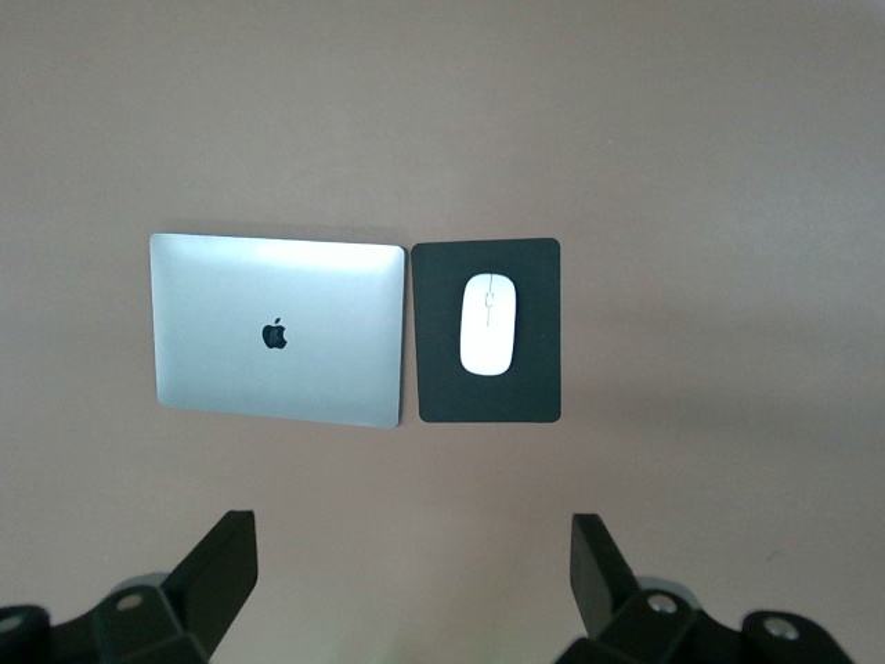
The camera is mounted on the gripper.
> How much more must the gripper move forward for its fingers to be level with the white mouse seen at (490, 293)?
Roughly 0.428 m ahead of the tips.
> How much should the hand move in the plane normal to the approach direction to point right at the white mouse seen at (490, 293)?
The offset is 0.057 m to the right and 0.073 m up.
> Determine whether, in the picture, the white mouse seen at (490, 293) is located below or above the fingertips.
In the picture, the white mouse seen at (490, 293) is above the fingertips.
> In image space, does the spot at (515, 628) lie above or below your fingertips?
In the picture, the spot at (515, 628) is below the fingertips.
